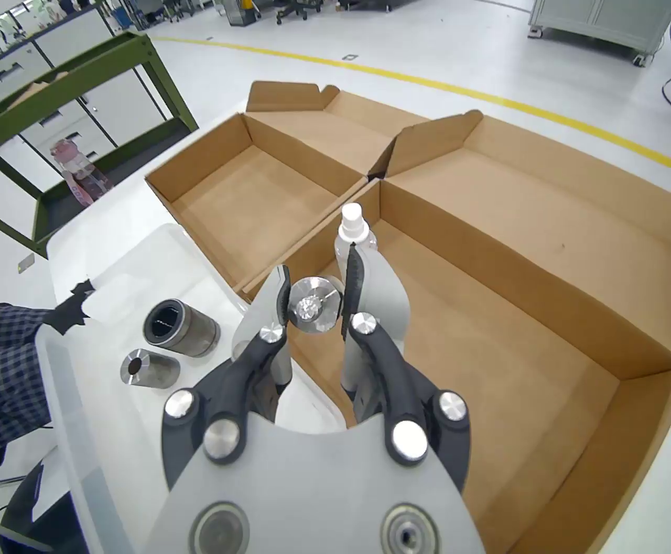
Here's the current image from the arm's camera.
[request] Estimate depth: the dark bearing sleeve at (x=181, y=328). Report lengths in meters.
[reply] Looks like 0.255 m.
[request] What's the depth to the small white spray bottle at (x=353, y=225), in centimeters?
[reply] Around 19.9 cm.
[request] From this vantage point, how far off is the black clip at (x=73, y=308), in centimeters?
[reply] Approximately 26.8 cm.
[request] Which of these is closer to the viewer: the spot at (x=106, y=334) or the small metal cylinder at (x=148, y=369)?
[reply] The small metal cylinder at (x=148, y=369) is closest.
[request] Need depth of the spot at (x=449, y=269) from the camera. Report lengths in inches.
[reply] 11.9 in.
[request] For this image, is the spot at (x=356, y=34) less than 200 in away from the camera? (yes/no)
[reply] yes
